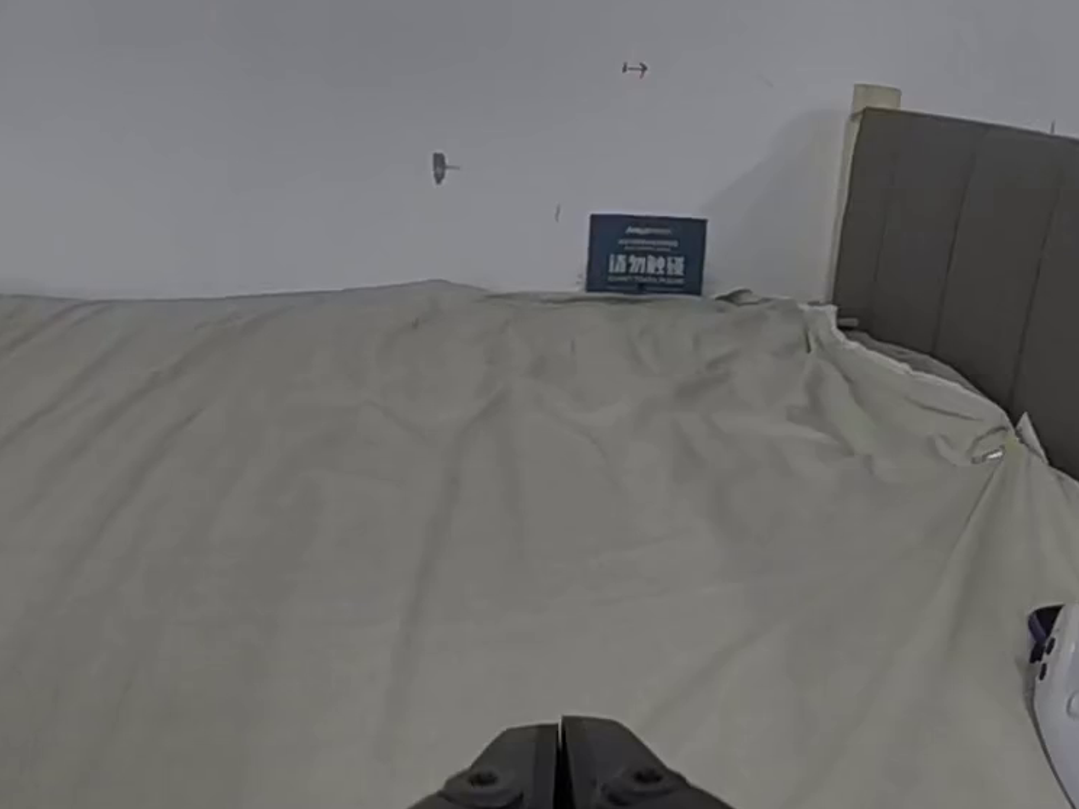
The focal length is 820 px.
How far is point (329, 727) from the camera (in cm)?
38.4
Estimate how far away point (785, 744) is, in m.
0.386
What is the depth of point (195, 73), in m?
1.045
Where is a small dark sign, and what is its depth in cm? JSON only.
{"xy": [628, 251], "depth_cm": 121.8}
